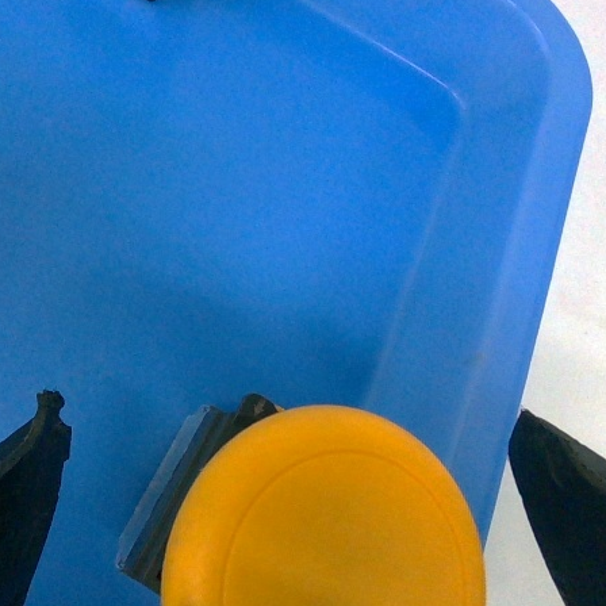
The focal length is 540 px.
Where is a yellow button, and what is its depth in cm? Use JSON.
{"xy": [326, 513], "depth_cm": 6.2}
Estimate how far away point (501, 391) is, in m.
0.12
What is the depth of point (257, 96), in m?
0.16
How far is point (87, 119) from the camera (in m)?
0.14
